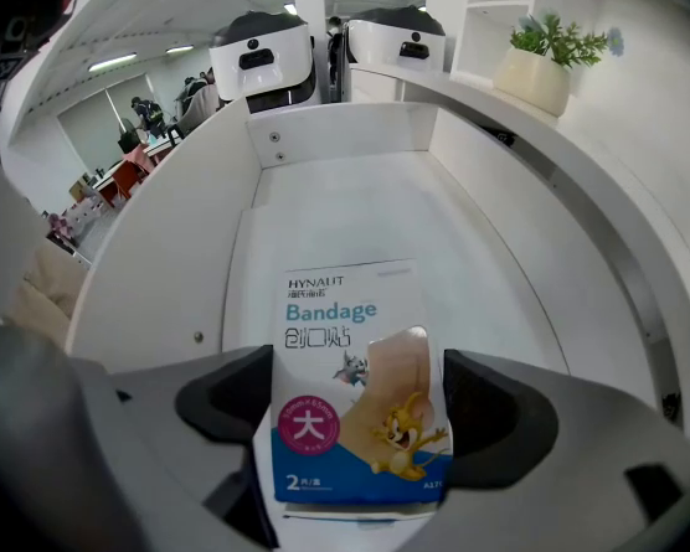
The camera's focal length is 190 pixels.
1. Which object has the greater depth, pixel 323,298 or pixel 427,186?
Pixel 427,186.
2. At which pixel can you see any box, and how far away, in inches?
343,311, 4 inches
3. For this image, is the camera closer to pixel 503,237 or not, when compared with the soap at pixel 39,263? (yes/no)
I don't see any soap in this image.
4. I'd like the distance from the camera to pixel 312,119. Use inches. Round it.
8 inches.
